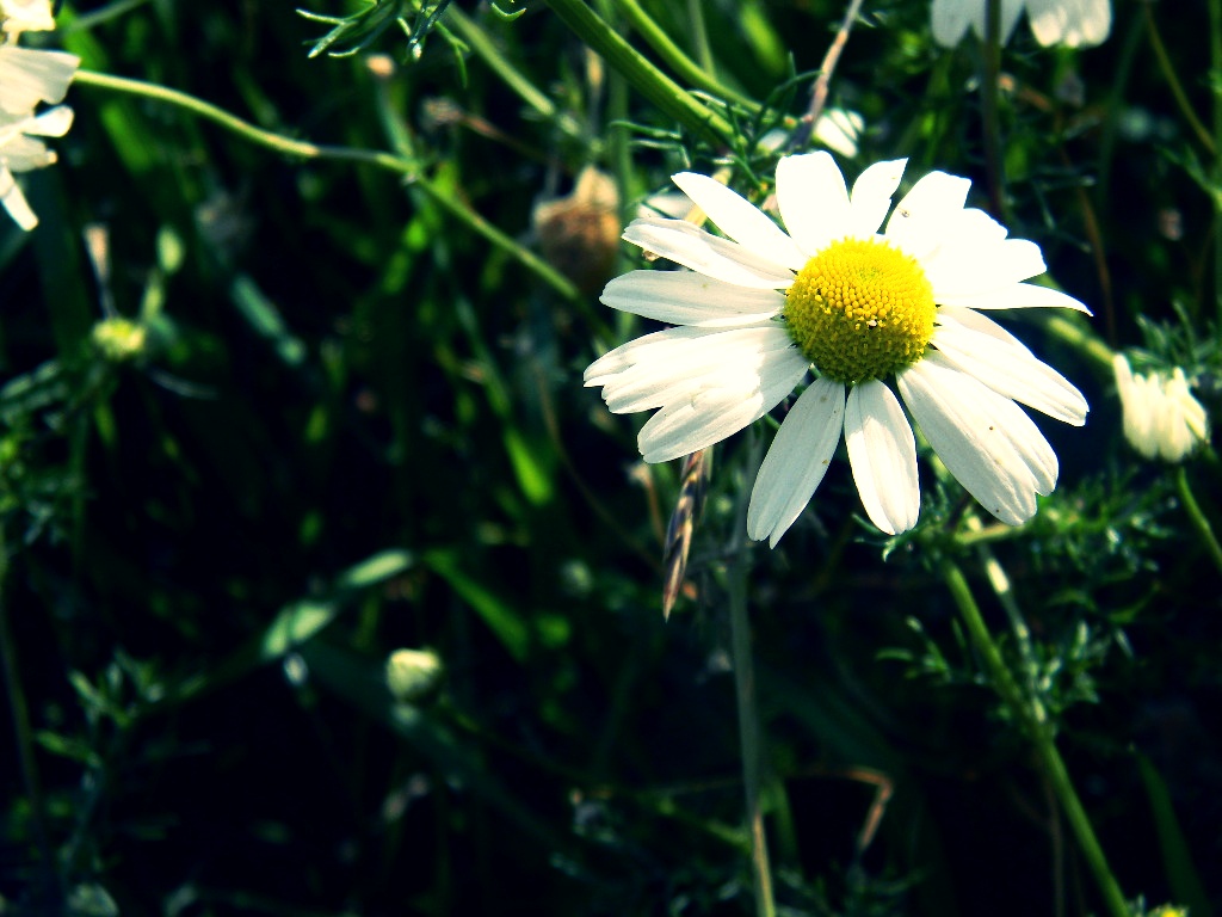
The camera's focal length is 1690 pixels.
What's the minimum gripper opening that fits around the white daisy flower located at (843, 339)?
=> I'd estimate 4 centimeters.
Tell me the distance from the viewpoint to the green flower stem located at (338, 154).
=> Roughly 16 centimeters.
